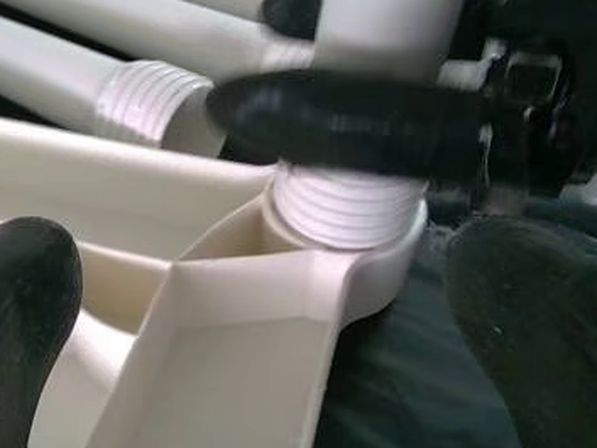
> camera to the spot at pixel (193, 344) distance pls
~21.1 centimetres
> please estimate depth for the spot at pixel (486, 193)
~18.0 centimetres
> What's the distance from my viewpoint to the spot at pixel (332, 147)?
~17.0 centimetres
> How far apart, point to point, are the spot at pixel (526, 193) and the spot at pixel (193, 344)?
~10.5 centimetres
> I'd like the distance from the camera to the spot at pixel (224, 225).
~22.3 centimetres
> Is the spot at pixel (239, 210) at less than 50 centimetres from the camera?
yes
